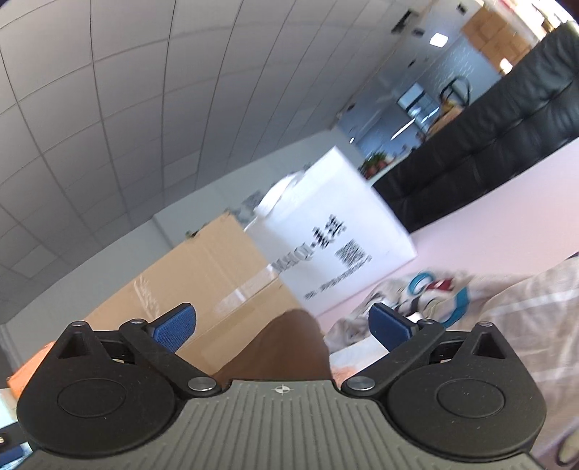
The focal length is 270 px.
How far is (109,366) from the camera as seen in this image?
0.055 m

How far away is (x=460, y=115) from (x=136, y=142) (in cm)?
262.9

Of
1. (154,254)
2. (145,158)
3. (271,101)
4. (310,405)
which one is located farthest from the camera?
(154,254)

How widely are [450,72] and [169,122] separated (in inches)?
225.09

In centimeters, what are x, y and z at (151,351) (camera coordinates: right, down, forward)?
(-3.9, 3.3, 6.9)

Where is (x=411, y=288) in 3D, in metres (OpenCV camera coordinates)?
(0.154, 0.057, 0.290)

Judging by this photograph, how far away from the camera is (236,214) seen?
4.255 metres

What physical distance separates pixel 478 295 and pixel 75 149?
8.307 ft

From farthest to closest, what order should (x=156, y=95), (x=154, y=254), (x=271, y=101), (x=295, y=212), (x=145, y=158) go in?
(x=154, y=254)
(x=271, y=101)
(x=145, y=158)
(x=156, y=95)
(x=295, y=212)

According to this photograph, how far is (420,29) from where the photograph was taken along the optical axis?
124.72 inches

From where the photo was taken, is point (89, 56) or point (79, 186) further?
point (79, 186)

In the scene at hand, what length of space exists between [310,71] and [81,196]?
3142mm

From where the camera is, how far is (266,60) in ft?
7.878

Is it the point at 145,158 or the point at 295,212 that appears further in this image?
the point at 145,158

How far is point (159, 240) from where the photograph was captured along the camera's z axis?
3.771 m

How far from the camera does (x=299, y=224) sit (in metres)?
0.501

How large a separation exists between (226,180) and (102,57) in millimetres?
3215

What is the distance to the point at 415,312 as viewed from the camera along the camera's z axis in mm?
241

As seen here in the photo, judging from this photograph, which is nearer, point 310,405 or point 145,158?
point 310,405

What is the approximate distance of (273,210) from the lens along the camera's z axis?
0.496 m

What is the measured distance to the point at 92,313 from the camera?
37.6cm

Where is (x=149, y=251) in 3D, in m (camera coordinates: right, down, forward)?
(-1.936, 0.169, 3.668)

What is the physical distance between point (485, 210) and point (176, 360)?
1.675 ft
